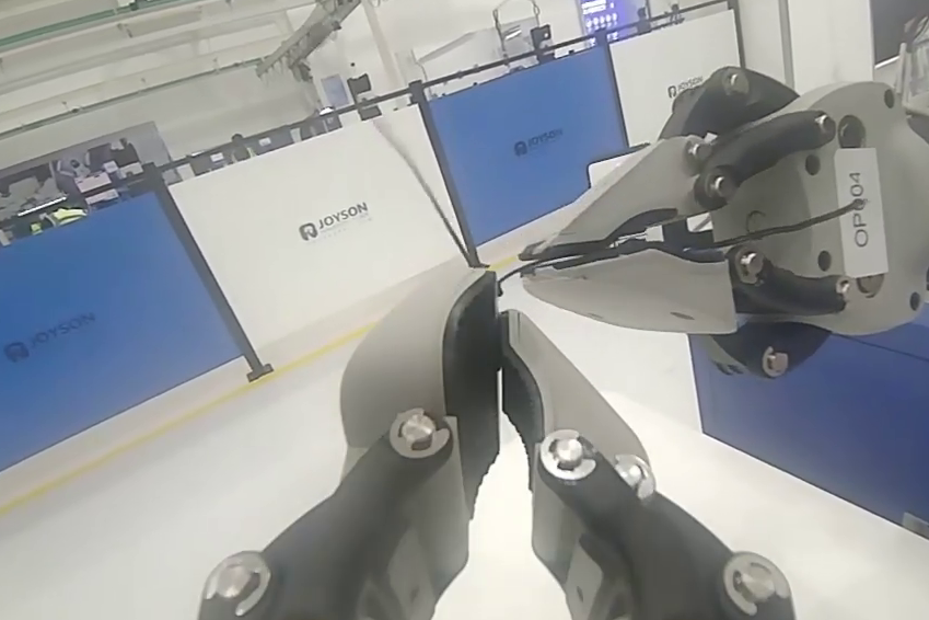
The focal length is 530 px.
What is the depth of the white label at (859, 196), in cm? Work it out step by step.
Actual size ~ 4.4 cm
Opposite edges: (855, 148), (866, 277)
Size in the image = sqrt((866 - 855)**2 + (277 - 148)**2) = 129 px
Depth = focal length * actual size / size in the image = 530 * 4.4 / 129 = 18.1 cm
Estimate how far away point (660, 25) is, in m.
3.634
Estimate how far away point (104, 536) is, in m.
1.966
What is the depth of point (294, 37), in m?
6.335
